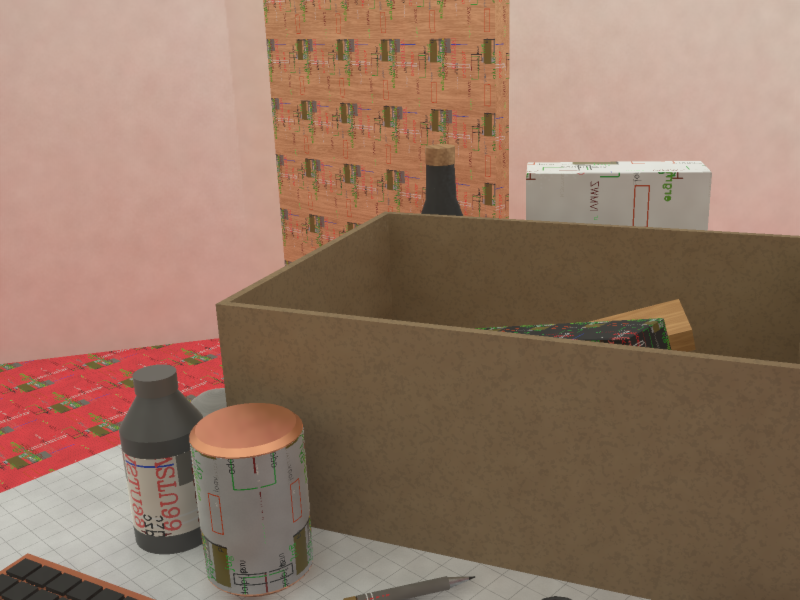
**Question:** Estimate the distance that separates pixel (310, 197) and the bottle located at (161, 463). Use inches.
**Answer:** 83.8 inches

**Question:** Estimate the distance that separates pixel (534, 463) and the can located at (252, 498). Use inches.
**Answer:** 7.1 inches

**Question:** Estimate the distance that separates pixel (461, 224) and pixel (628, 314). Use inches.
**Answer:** 7.3 inches

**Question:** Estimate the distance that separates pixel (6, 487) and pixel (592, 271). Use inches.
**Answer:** 77.5 inches

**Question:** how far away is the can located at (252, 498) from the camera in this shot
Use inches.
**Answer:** 21.8 inches

